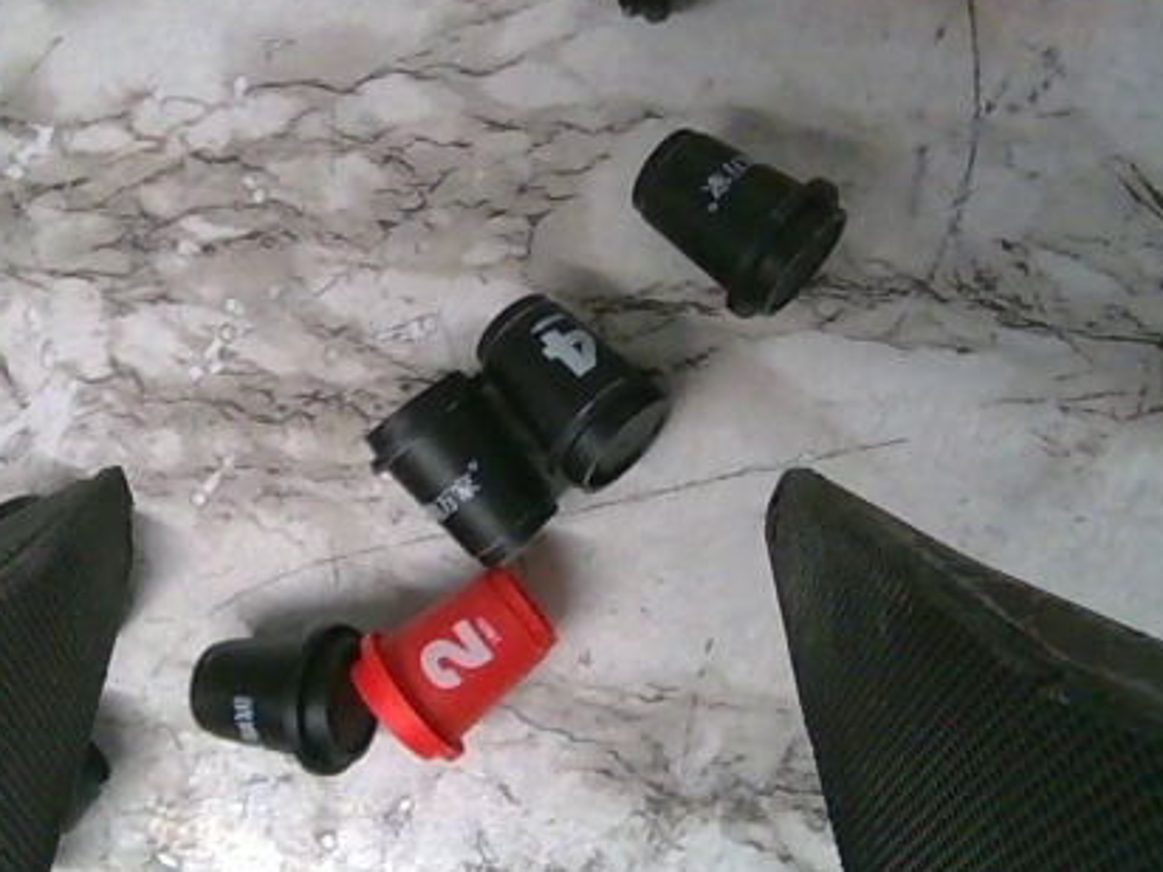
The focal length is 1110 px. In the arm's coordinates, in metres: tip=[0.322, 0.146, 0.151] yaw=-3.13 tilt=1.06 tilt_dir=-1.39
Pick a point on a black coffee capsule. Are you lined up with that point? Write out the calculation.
Black coffee capsule: pixel (588, 407)
Where the gripper would land if lowered vertically: (602, 527)
Error right in the picture ≈ 0.004 m
Error up in the picture ≈ 0.026 m
Picture right, in the arm's axes = (cos(yaw), sin(yaw)) = (cos(-3.13), sin(-3.13)) = (-1.000, -0.012)
Picture up, in the arm's axes = (-sin(yaw), cos(yaw)) = (0.012, -1.000)
Move = error right × picture right + error up × picture up = 0.004 × (-1.000, -0.012) + 0.026 × (0.012, -1.000) = (-0.004, -0.026) m
New position = tip + move = (0.322, 0.146) + (-0.004, -0.026) = (0.318, 0.120) m
Distance to move = √((-0.004)² + (-0.026)²) = 0.026 m
Lined up (within 0.02 m)? 0.026 ≥ 0.02, so no
